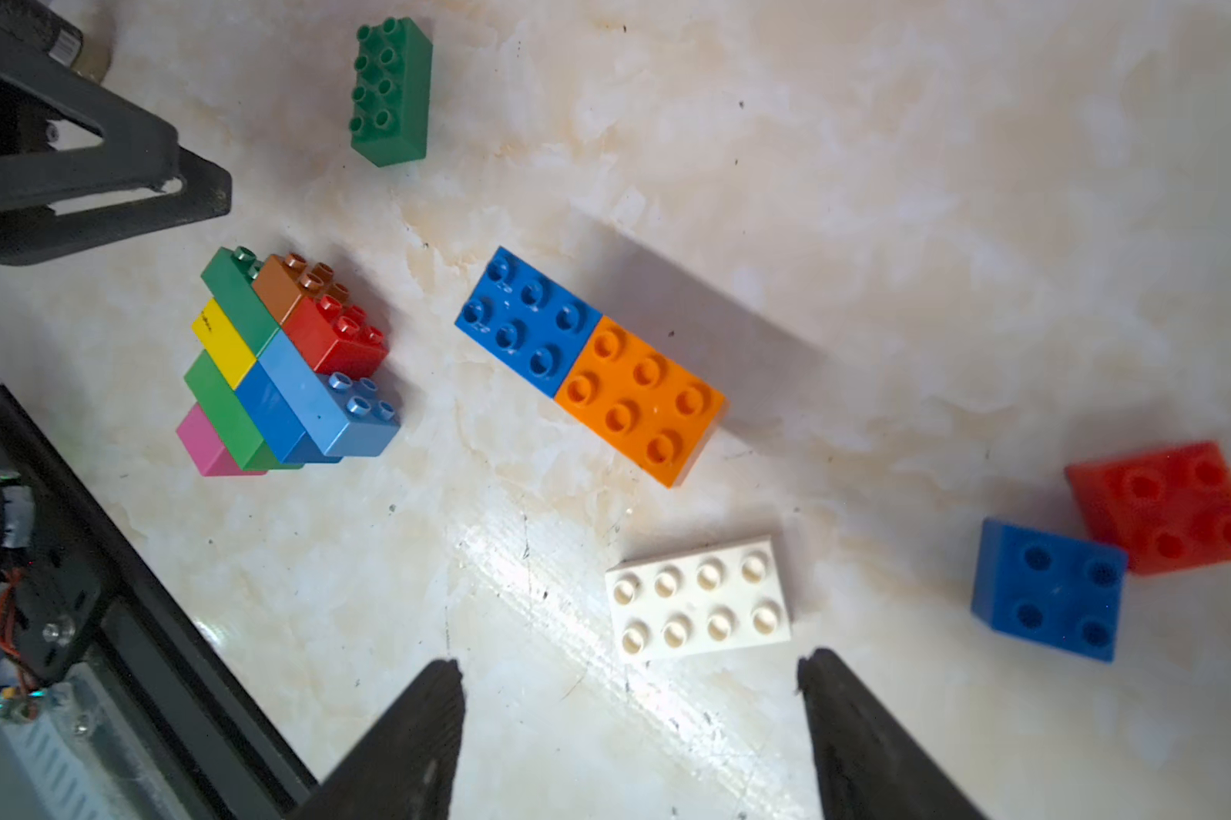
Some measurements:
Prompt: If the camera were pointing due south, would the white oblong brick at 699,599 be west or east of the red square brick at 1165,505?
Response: east

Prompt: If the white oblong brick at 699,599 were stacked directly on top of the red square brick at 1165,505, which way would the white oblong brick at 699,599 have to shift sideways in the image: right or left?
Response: right

